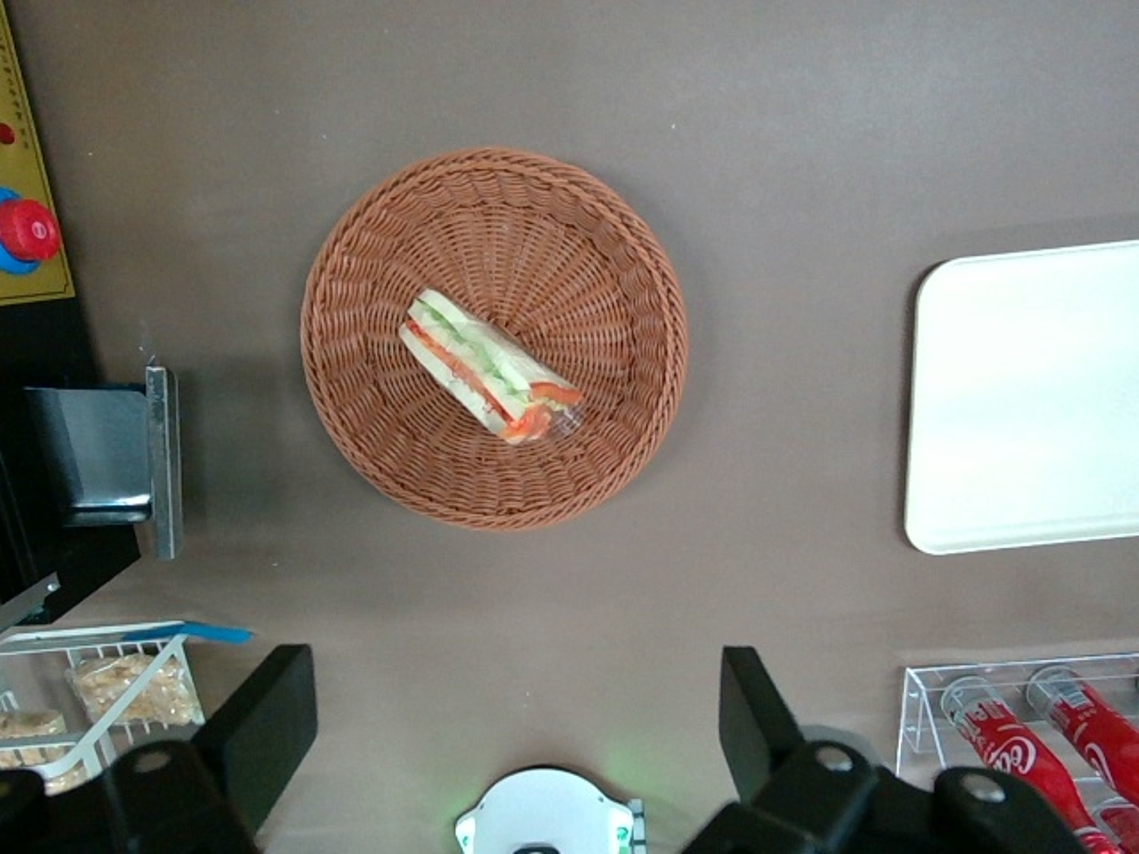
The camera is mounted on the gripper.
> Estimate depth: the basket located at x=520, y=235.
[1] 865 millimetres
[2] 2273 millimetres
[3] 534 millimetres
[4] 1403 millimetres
[3] 534 millimetres
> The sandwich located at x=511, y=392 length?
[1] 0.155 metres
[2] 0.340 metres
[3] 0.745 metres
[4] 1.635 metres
[1] 0.155 metres
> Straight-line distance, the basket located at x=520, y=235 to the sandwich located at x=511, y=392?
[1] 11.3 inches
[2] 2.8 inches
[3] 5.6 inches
[3] 5.6 inches
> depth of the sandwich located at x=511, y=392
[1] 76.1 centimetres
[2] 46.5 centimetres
[2] 46.5 centimetres
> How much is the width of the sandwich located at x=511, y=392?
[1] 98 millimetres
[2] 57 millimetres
[2] 57 millimetres
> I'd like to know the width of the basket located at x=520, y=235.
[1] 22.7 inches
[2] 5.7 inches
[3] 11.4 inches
[3] 11.4 inches
